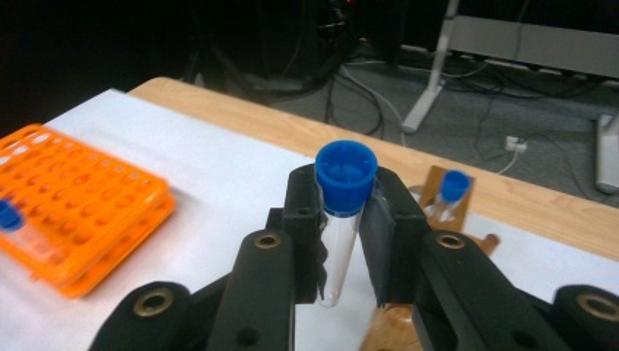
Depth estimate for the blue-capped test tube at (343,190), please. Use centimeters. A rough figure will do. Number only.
8
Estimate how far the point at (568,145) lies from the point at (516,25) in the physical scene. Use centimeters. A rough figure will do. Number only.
55
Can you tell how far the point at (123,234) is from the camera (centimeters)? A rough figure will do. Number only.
29
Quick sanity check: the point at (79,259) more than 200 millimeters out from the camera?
Yes
